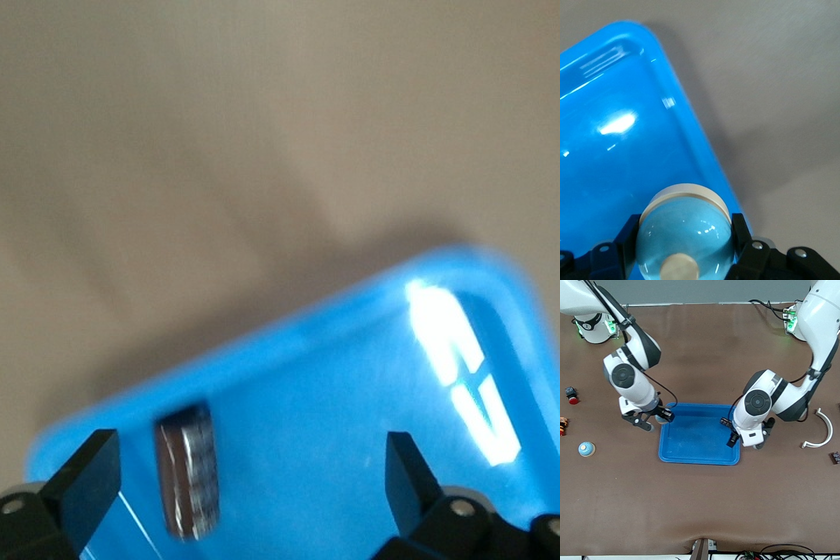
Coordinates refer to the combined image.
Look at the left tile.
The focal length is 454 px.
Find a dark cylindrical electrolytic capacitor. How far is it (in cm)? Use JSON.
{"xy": [186, 470], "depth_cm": 22.5}
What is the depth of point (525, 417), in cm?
21.6
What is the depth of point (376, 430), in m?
0.238
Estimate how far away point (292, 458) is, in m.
0.245
